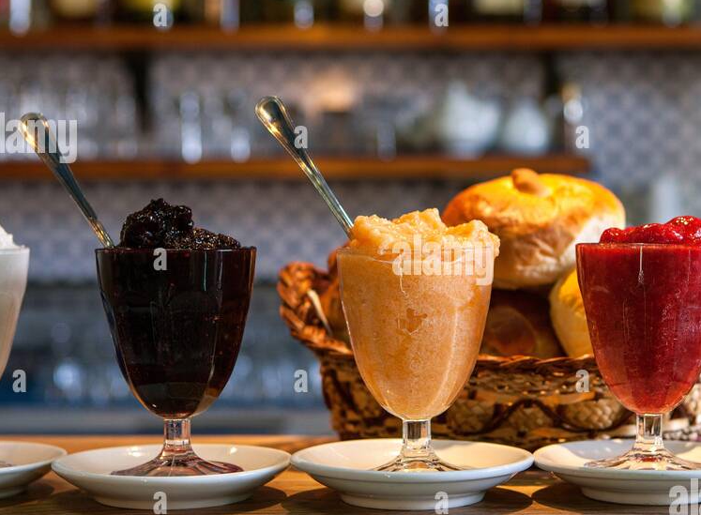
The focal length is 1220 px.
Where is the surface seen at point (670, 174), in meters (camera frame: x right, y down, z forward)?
(0.93, -0.24, 3.51)

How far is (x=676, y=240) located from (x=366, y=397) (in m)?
0.40

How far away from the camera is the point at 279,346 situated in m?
3.18

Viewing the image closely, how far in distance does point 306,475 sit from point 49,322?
264cm

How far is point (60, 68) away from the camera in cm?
360

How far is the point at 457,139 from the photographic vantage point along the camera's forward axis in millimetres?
3211

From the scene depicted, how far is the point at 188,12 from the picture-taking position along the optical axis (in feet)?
11.0

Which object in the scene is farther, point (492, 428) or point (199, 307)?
point (492, 428)

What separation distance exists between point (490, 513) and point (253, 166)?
244 centimetres

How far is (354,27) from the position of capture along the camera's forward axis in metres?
3.26

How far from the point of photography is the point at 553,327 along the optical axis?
1252 millimetres

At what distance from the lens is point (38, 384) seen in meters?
3.23

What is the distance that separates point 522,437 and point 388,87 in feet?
8.15

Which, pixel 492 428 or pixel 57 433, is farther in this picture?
pixel 57 433

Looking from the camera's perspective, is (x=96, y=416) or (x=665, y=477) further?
(x=96, y=416)

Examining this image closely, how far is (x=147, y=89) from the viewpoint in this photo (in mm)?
3491

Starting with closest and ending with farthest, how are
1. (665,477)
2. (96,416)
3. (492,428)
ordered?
1. (665,477)
2. (492,428)
3. (96,416)

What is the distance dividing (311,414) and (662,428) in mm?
1958

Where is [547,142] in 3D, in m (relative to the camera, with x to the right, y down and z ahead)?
(0.52, -0.31, 3.24)

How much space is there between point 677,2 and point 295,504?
2654 mm

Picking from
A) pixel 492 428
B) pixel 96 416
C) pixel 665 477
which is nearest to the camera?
pixel 665 477

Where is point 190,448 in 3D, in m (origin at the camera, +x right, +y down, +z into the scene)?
(-0.13, 0.15, 0.97)

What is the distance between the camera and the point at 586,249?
922 mm
